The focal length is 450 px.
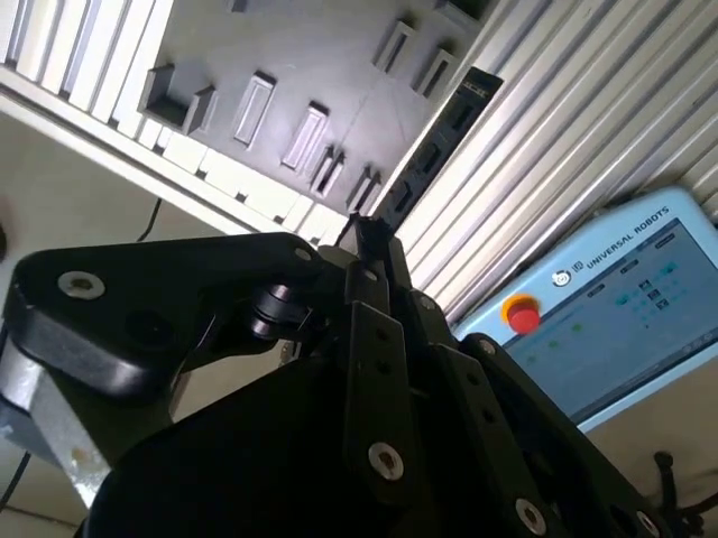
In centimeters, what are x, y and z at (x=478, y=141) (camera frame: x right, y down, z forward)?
(10.3, -10.8, 37.7)

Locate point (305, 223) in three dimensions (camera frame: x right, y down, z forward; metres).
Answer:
(-0.048, -0.042, 0.414)

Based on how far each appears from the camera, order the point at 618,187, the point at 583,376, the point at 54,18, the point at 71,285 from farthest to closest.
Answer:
the point at 583,376
the point at 618,187
the point at 54,18
the point at 71,285

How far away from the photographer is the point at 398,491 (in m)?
0.060

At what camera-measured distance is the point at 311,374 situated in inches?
3.26

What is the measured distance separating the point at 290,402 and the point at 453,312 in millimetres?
405

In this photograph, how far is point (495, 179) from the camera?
39.4cm

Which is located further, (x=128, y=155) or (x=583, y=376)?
(x=583, y=376)

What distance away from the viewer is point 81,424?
0.200 ft

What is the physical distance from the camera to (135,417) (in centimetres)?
6.6

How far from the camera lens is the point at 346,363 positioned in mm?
81

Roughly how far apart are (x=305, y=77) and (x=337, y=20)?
0.153 feet

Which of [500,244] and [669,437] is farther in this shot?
[669,437]

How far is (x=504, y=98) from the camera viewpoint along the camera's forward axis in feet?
1.179

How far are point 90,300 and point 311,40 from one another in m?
0.316

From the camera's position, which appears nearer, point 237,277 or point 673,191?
point 237,277

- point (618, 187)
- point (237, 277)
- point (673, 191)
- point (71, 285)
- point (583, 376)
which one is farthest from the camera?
point (583, 376)

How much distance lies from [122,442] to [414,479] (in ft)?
0.137

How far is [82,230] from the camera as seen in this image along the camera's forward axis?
1.303 meters

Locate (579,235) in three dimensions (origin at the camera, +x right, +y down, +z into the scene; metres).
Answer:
(0.195, -0.028, 0.389)

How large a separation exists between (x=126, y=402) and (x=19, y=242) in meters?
1.602

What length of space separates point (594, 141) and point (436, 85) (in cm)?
15.1

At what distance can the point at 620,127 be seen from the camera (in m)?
0.373
